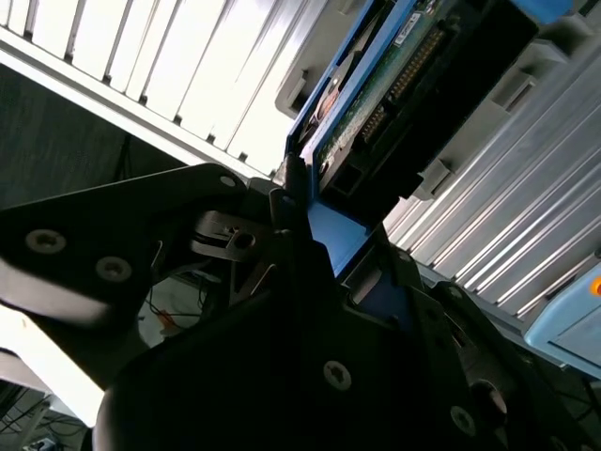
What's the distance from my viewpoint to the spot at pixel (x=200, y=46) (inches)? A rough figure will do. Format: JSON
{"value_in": 14}
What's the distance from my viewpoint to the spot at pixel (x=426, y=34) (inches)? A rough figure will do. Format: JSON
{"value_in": 4}
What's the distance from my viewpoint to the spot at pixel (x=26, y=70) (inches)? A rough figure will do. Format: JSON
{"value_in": 15}
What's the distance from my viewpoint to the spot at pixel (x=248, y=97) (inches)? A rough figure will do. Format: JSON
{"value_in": 15}
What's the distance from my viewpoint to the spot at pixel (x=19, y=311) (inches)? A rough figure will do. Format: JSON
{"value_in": 3}
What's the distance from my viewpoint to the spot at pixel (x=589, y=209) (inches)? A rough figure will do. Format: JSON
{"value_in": 17}
